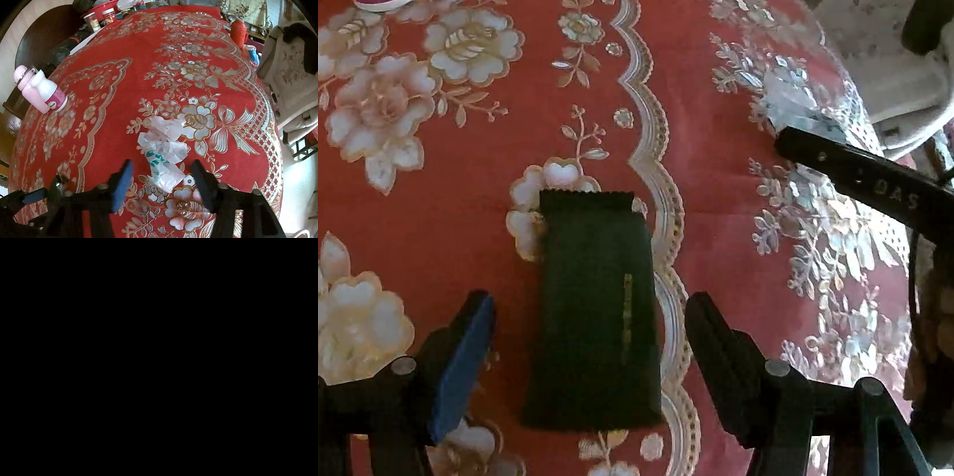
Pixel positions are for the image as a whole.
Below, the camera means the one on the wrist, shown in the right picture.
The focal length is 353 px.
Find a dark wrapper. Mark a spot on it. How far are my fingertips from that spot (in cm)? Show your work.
Where the fingertips would meet: pixel (589, 305), depth ≈ 13.1 cm
Dark wrapper: pixel (595, 315), depth ≈ 12.3 cm
Ahead = object depth - fingertip depth = 12.3 - 13.1 = -0.8 cm
Right of the fingertips ≈ 0.2 cm
Down from the fingertips ≈ 0.2 cm
Straight-line distance = √(ahead² + right² + down²) = √((-0.8)² + 0.2² + 0.2²) = 0.8 cm
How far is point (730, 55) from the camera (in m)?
0.215
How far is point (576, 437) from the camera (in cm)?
11.3
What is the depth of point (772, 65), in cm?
22.9
